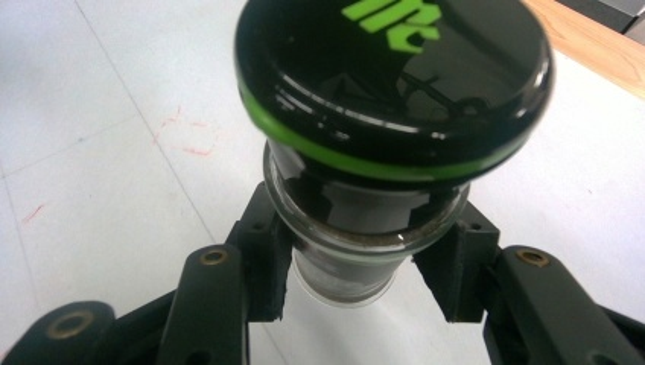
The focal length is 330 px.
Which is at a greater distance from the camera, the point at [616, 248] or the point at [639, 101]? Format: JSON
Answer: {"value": "point at [639, 101]"}
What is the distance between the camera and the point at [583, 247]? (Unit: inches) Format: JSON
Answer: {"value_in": 7.2}
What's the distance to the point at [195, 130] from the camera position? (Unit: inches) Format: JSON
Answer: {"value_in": 9.1}
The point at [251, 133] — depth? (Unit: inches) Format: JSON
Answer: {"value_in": 9.0}
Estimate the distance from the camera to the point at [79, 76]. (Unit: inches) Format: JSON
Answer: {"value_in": 10.2}
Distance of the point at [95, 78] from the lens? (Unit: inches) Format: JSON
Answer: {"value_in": 10.2}
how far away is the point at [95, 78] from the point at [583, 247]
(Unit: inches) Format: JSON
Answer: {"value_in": 13.9}
